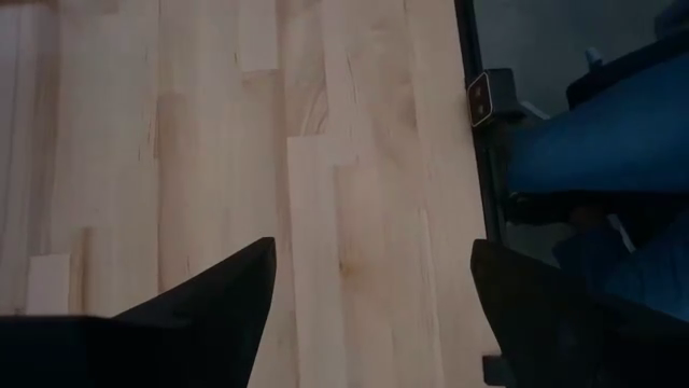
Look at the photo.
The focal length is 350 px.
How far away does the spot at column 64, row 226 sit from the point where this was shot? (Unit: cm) 35.9 cm
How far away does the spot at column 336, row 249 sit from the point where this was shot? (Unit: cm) 35.3 cm
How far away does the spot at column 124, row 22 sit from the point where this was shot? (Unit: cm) 39.2 cm
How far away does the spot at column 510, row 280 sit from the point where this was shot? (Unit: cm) 8.5 cm
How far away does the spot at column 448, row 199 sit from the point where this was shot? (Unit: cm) 36.0 cm
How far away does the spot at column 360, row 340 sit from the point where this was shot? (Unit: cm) 34.0 cm
